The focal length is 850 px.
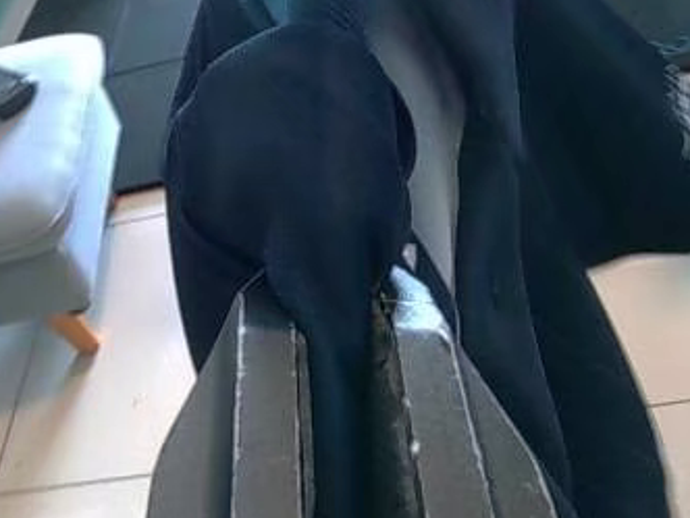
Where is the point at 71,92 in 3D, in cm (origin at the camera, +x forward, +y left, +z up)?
(123.9, 41.7, 25.2)

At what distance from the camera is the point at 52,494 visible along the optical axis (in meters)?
1.127

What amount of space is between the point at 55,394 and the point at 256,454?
1261mm

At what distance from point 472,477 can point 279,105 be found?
0.048 metres

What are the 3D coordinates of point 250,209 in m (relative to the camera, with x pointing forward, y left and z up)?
(0.099, 0.011, 0.006)

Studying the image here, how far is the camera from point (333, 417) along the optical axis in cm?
8.2

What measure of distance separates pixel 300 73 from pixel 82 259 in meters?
1.105

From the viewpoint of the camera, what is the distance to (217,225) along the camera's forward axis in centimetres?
10.4

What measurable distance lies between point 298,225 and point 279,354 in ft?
0.055

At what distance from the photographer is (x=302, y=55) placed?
0.330ft

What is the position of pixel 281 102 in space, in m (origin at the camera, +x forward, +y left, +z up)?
(0.099, 0.008, 0.018)

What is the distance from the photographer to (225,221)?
10.2cm

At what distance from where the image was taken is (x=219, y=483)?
71 millimetres

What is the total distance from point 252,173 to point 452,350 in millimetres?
32

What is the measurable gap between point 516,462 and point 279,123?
0.046 meters

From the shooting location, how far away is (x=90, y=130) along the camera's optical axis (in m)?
1.245

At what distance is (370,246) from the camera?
3.66 inches

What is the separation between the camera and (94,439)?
1.174m
